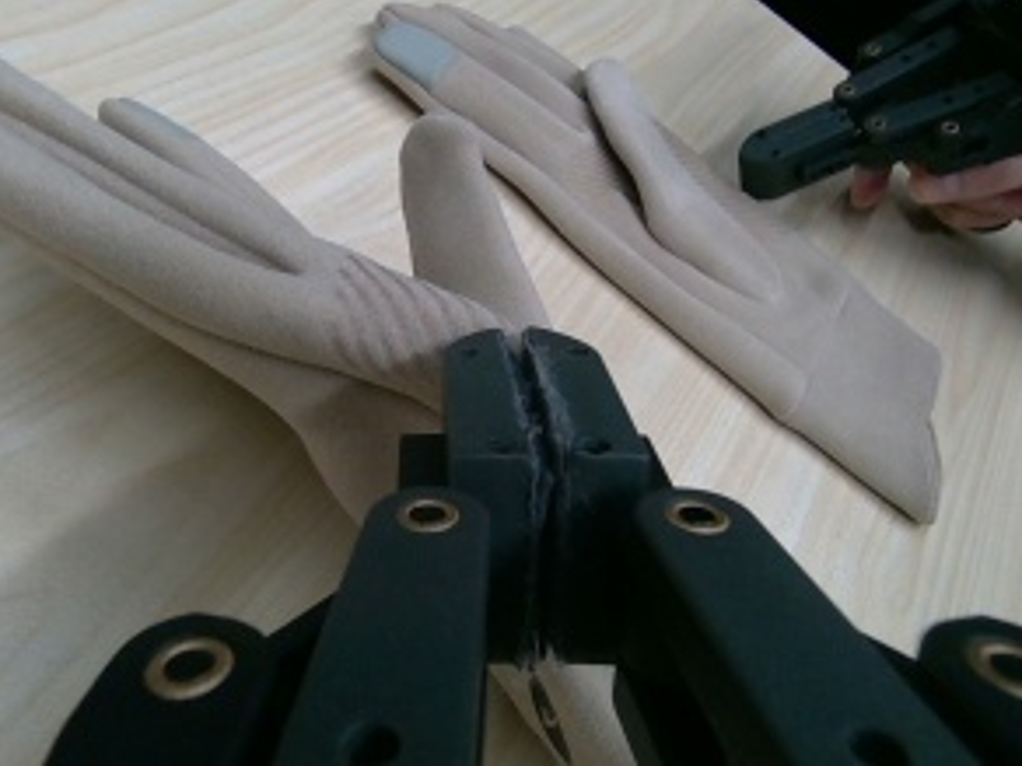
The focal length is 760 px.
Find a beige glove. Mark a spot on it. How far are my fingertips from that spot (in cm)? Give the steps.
Where the fingertips would meet: pixel (513, 397), depth ≈ 11.4 cm
Beige glove: pixel (691, 250), depth ≈ 25.4 cm
Ahead = object depth − fingertip depth = 25.4 − 11.4 = 14.0 cm
Right of the fingertips ≈ 7.2 cm
Down from the fingertips ≈ -4.0 cm
Total distance = √(ahead² + right² + down²) = √(14.0² + 7.2² + (-4.0)²) = 16.2 cm
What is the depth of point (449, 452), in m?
0.082
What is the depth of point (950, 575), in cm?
23.8
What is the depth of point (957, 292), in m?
0.333
